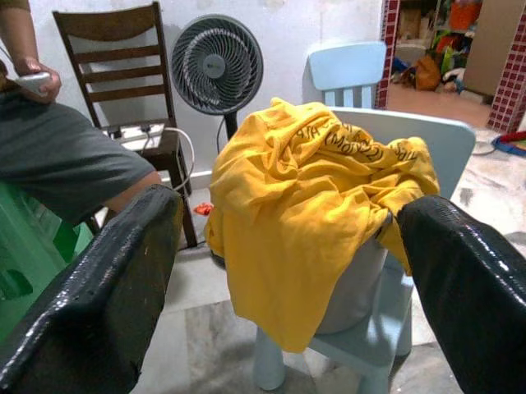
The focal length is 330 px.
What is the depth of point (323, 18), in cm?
154.7
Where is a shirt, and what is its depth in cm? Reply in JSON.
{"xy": [304, 213], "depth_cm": 47.0}
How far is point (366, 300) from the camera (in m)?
0.645
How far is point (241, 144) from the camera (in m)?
0.547
